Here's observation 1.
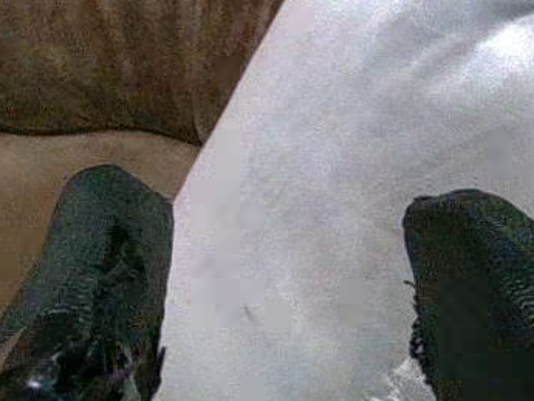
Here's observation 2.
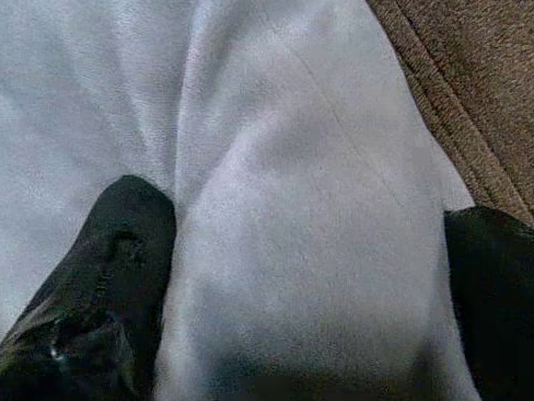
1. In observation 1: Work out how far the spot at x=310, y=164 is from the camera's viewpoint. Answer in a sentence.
It's about 11.2 in away.
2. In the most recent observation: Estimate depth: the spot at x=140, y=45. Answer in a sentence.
The depth is 3.4 in.
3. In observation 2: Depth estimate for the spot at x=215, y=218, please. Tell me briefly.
Around 3.2 in.
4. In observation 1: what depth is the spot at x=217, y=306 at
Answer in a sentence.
It's roughly 13.5 in from the lens.
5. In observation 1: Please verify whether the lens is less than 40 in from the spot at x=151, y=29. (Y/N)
Y
